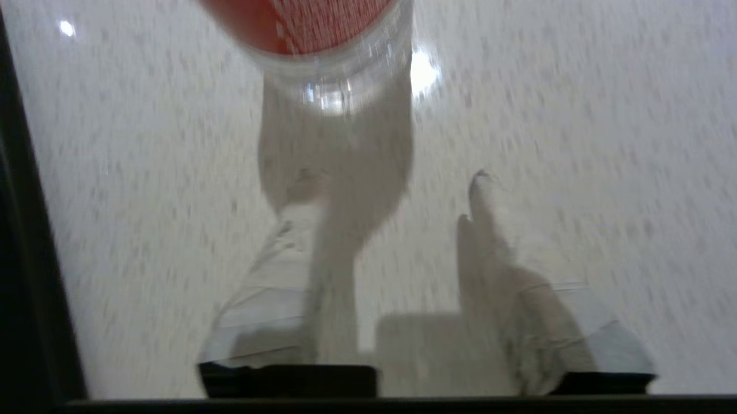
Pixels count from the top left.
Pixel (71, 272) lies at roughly 169 millimeters from the camera.
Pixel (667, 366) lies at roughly 138 millimeters from the camera.
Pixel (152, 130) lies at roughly 165 millimeters from the camera.
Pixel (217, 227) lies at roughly 160 millimeters from the camera.
